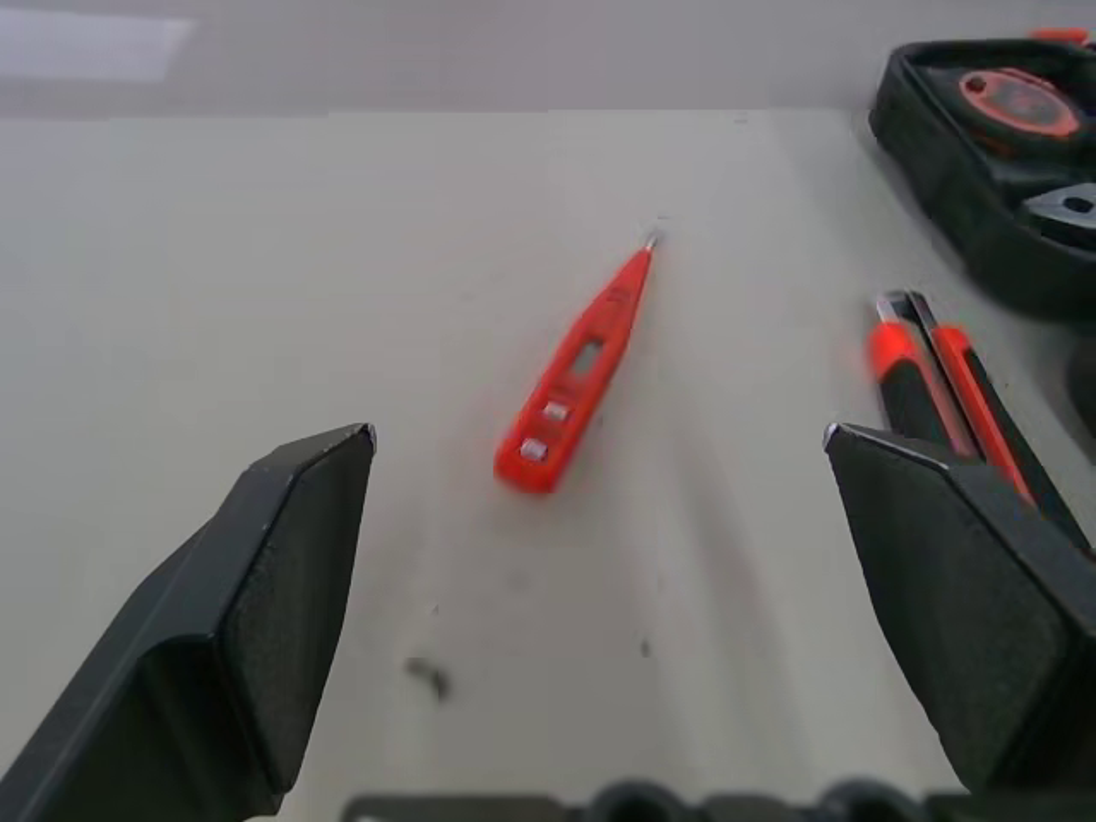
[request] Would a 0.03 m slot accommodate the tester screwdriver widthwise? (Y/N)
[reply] Y
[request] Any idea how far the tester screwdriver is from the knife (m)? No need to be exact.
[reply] About 0.10 m apart.
